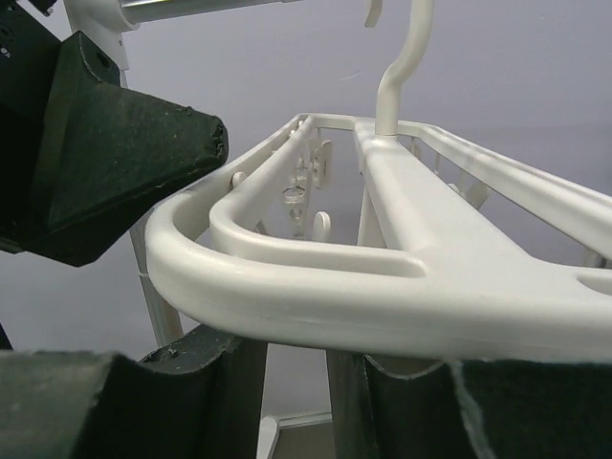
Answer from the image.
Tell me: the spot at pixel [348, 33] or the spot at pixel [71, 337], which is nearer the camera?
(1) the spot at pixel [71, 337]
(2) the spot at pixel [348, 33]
2
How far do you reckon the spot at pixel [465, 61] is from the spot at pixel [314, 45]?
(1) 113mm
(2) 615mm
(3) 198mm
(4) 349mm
3
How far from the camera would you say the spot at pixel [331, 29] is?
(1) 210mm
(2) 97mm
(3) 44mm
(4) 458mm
4
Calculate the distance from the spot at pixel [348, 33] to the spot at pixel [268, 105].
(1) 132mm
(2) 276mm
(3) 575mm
1
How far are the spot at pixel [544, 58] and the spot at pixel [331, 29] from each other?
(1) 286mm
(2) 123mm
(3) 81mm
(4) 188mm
1
